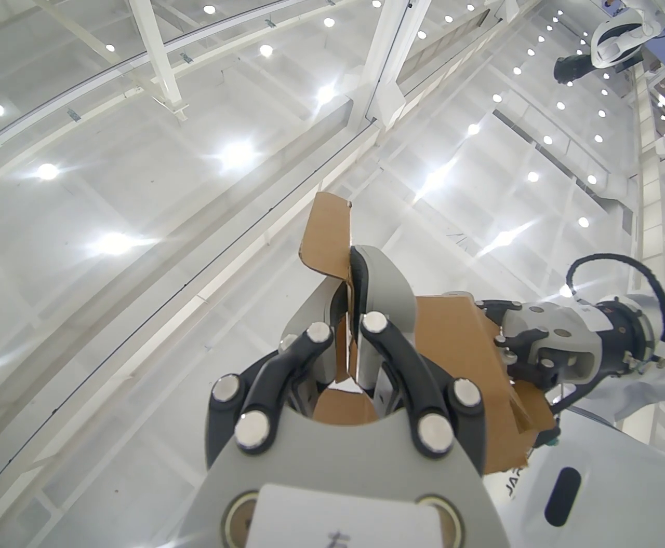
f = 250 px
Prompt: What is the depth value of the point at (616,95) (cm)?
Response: 490.4 cm

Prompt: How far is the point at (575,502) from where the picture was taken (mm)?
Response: 258 mm

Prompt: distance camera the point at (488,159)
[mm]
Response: 4788 mm

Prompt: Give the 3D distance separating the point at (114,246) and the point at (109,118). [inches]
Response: 82.3 in

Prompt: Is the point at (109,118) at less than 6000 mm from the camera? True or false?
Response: true

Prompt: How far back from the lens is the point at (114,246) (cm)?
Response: 331.1 cm

